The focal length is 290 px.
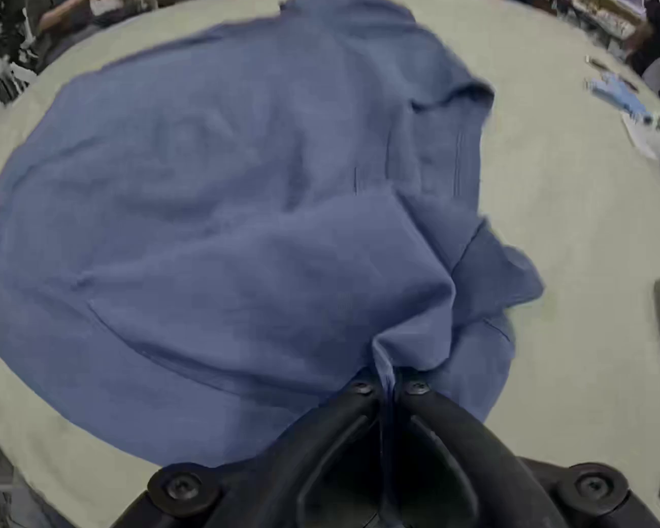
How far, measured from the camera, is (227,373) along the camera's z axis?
117 millimetres

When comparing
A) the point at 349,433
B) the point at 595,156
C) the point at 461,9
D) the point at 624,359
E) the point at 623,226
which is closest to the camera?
the point at 349,433

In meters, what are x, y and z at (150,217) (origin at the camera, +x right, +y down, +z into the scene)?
(-0.111, -0.026, 0.156)

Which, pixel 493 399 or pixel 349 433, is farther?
pixel 493 399

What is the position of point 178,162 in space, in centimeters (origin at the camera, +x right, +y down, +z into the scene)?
(-10.5, -6.5, 17.2)

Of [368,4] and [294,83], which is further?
[368,4]

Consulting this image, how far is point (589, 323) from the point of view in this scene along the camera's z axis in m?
0.109

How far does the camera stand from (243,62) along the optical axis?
0.747ft

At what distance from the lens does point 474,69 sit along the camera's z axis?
0.225 m

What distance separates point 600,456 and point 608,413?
0.078ft

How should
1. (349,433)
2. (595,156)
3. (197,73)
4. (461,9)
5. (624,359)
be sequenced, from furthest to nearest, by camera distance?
1. (461,9)
2. (197,73)
3. (595,156)
4. (624,359)
5. (349,433)

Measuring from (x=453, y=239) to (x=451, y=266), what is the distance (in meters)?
0.012

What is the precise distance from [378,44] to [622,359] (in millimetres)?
324

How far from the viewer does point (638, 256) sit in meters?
0.120

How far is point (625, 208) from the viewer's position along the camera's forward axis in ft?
0.452

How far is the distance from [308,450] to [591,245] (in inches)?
7.45

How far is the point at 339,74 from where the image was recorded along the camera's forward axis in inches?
7.82

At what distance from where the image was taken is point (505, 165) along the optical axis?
161 mm

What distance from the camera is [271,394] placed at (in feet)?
0.374

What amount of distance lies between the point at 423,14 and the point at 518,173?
1.196 ft

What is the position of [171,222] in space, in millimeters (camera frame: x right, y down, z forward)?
(-93, -22, 154)

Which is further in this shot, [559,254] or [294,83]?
[294,83]

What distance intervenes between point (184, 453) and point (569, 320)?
0.198 metres
